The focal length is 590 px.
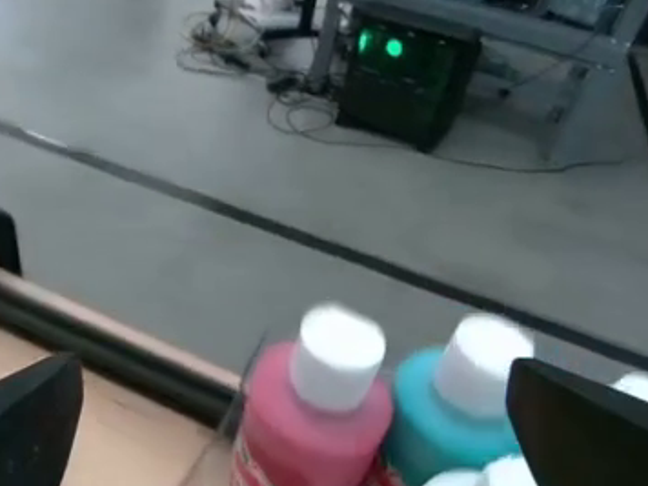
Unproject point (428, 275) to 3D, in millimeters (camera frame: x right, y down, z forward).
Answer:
(341, 113, 2038)

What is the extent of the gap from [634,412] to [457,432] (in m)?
0.122

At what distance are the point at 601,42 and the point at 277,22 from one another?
5.240 feet

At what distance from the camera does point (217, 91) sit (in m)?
2.835

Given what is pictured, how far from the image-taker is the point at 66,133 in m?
2.227

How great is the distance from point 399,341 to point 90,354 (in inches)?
57.54

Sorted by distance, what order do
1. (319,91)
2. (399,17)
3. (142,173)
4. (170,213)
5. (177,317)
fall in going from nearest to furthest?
(177,317) < (170,213) < (142,173) < (399,17) < (319,91)

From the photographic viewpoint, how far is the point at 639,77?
451.8cm

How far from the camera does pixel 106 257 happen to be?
171.8 cm

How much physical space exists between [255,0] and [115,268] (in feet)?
7.453

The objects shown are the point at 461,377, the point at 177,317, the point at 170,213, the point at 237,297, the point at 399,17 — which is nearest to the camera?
the point at 461,377

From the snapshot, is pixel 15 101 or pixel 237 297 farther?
pixel 15 101

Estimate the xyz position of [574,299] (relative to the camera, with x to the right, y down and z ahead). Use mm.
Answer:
(845, 198, 2142)

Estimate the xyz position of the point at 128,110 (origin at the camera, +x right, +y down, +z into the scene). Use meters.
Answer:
(-0.844, -0.573, 2.489)

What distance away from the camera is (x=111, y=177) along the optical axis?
2059 mm

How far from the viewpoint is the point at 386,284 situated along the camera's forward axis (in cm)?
194.8

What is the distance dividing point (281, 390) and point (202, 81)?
288.8cm

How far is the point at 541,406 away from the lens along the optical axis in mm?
101

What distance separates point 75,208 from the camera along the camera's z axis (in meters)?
1.866

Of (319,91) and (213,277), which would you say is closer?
(213,277)

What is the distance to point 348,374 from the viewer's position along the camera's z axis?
18.0cm

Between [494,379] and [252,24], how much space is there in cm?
342.4

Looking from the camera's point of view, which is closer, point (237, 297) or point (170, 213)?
point (237, 297)
